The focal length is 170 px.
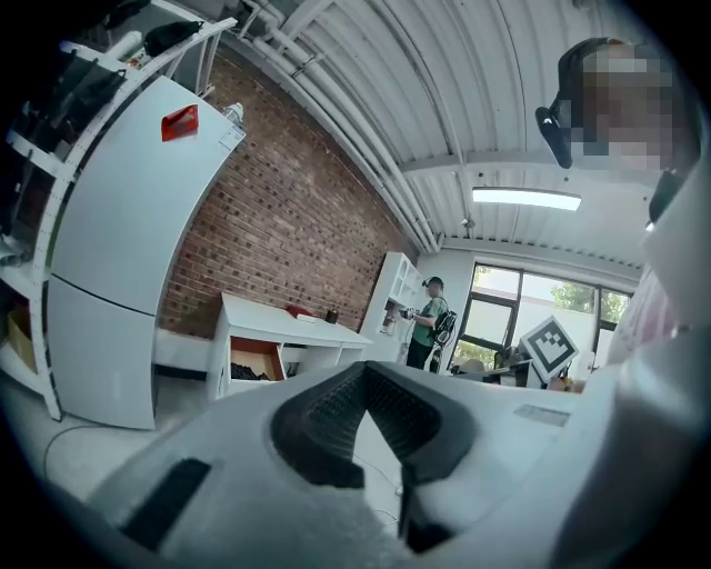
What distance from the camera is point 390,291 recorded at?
2.289 meters

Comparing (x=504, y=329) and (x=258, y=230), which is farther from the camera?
(x=504, y=329)

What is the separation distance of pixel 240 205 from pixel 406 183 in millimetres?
1770

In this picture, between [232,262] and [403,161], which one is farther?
[403,161]

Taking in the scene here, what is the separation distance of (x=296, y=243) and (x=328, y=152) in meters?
1.035

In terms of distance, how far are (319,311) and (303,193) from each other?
1.226 metres

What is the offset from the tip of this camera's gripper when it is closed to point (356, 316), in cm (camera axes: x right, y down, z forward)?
(-7.7, 41.9, 223.1)

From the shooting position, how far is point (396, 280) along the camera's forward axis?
234.1cm

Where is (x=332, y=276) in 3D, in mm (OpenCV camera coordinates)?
(-321, -75, 1888)

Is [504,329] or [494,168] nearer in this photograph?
[494,168]

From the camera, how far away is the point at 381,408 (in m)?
0.088

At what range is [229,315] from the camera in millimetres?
731

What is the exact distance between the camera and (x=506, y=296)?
8.967 ft

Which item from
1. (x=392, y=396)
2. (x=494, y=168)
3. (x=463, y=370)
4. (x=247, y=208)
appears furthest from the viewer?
(x=463, y=370)

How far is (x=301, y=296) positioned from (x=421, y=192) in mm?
2314

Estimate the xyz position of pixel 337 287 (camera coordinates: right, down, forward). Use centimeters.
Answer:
(-28.1, 5.3, 196.9)

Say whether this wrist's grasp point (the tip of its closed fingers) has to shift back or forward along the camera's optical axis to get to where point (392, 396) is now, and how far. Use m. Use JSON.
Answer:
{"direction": "back", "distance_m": 0.030}

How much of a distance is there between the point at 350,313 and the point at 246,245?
151.1 centimetres

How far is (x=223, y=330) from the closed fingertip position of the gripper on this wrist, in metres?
1.048

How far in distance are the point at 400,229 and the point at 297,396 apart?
3.028 metres

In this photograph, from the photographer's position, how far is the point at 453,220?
2736 mm

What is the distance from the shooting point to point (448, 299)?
3026 millimetres

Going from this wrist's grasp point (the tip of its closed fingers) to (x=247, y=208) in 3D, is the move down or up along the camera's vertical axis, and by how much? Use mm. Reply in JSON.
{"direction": "up", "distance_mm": 626}

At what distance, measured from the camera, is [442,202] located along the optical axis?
242.5cm

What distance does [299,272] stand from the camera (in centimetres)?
155.5

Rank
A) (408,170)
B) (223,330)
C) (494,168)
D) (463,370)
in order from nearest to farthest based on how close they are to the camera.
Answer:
(223,330), (494,168), (408,170), (463,370)

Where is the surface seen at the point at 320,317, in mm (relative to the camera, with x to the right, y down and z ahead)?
(-458, 392, 1851)
